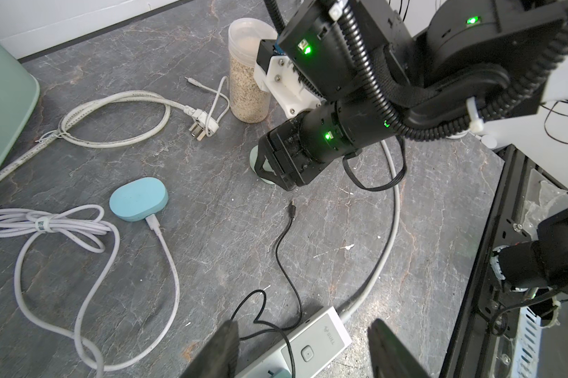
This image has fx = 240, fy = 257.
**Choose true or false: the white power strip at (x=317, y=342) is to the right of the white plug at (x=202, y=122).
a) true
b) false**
a)

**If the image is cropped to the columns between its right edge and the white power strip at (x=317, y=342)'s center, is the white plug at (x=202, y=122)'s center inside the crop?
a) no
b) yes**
a)

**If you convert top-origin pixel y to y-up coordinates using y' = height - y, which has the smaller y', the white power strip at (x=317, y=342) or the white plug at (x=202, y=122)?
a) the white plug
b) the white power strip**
b)

